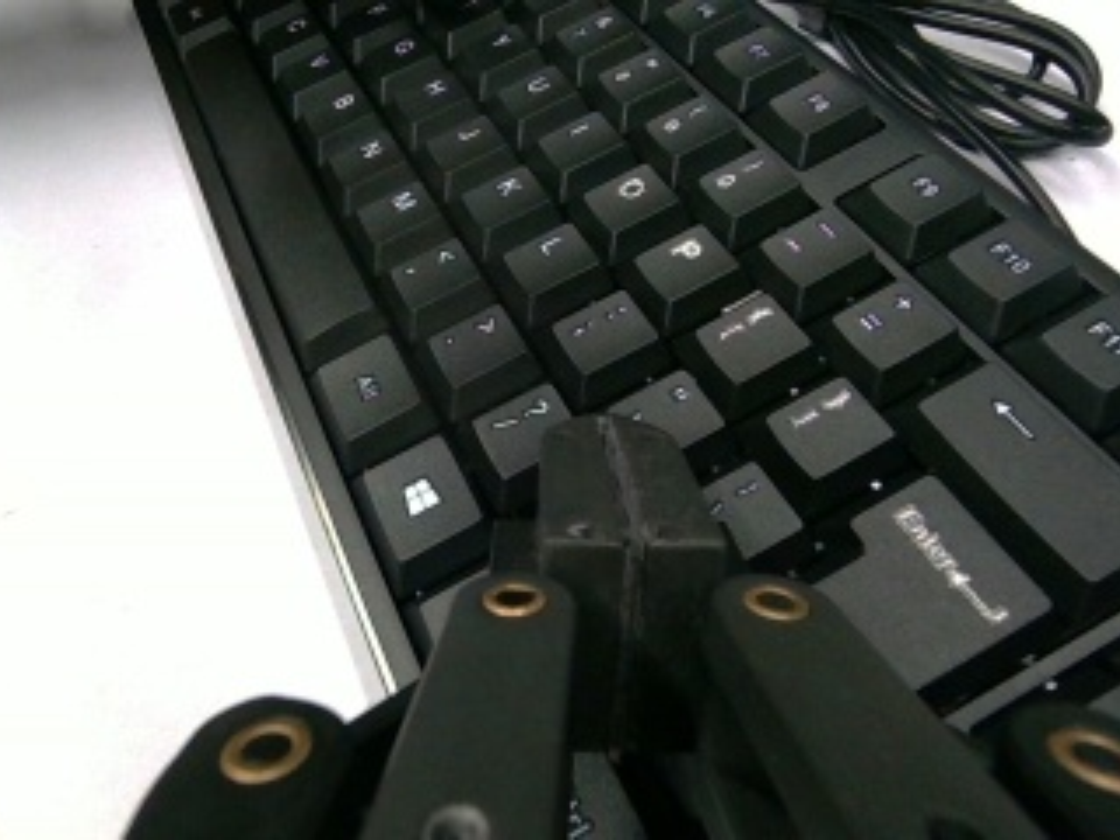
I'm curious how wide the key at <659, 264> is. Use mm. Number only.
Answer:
16
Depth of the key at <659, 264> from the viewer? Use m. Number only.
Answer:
0.131
